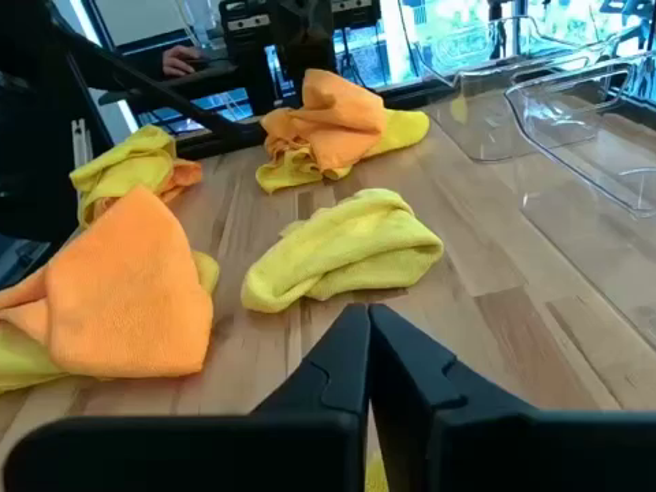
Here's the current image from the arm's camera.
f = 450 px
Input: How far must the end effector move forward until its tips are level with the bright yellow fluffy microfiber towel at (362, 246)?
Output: 0.232m
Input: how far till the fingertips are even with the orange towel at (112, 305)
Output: 0.211m
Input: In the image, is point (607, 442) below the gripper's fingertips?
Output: yes
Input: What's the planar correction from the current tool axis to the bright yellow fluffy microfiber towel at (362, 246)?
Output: 0.016m right; 0.067m down
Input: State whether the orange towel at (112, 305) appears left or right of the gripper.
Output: left
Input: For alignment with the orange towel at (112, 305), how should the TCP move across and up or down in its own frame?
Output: 0.180m left; 0.108m down
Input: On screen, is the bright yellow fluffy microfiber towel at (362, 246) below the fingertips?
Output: no
